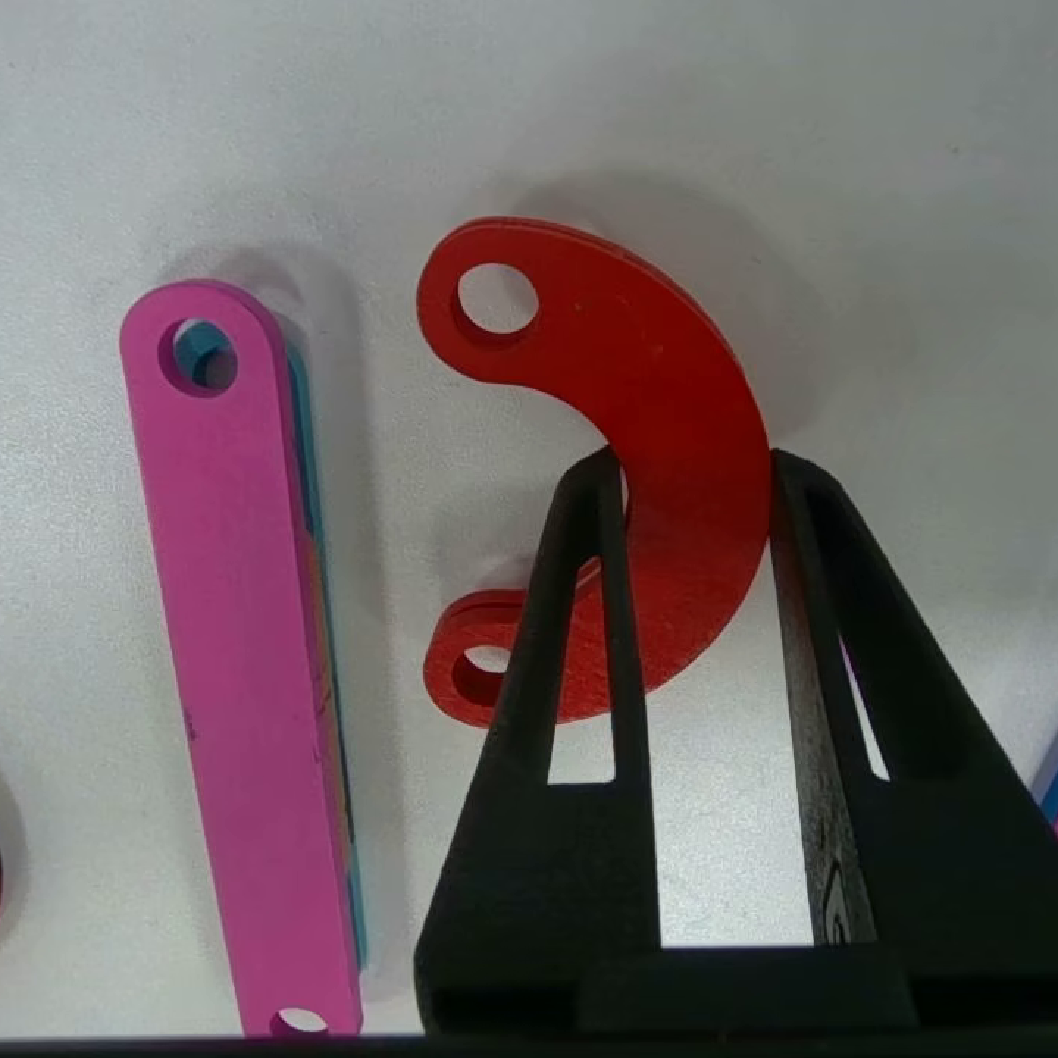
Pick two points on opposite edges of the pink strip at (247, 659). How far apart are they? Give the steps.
Physical span: about 2.2 cm
Edges: (175, 672), (329, 646)
Span in pixels = sqrt((329 - 175)^2 + (672 - 646)^2) = 156 px
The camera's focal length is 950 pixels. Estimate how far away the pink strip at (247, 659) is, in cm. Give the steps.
Depth = focal length * physical span / span in pixels = 950 * 2.2 / 156 = 13.4 cm
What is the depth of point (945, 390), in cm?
12.8
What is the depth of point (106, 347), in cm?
12.8
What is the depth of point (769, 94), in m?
0.12
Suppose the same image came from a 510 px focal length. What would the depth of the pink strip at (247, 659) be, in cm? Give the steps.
Depth = focal length * physical span / span in pixels = 510 * 2.2 / 156 = 7.2 cm
